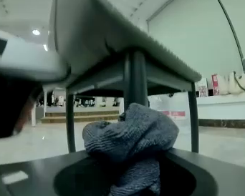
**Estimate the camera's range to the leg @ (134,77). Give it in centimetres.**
12 cm

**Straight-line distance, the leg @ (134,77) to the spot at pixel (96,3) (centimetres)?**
9 cm

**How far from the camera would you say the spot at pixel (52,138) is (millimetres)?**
1128 mm

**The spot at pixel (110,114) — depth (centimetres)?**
266 cm

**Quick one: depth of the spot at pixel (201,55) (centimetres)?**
138 cm

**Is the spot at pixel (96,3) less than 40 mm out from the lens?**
No

